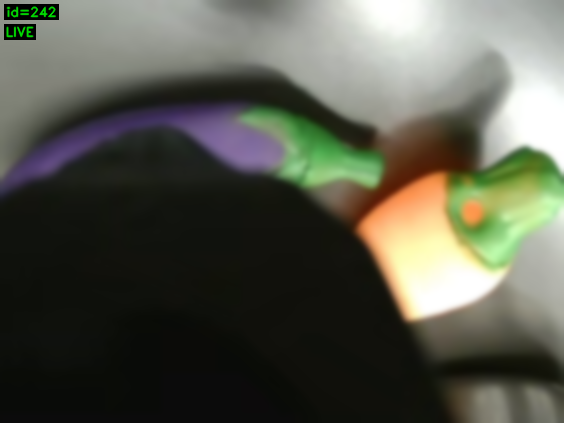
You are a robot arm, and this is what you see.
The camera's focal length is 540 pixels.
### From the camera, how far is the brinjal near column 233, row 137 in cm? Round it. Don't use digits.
Sixteen centimetres.

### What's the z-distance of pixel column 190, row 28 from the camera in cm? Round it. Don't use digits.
Sixteen centimetres.

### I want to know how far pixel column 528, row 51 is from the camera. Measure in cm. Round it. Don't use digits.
Fifteen centimetres.

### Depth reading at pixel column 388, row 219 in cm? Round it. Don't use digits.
Eighteen centimetres.

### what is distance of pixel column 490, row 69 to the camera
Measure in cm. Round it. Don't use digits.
Sixteen centimetres.

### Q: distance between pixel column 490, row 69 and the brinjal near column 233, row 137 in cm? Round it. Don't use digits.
Nine centimetres.

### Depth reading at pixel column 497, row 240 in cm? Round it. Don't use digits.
Sixteen centimetres.

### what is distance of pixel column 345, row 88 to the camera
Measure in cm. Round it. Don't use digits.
Seventeen centimetres.

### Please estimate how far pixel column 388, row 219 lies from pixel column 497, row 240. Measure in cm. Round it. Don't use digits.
Four centimetres.

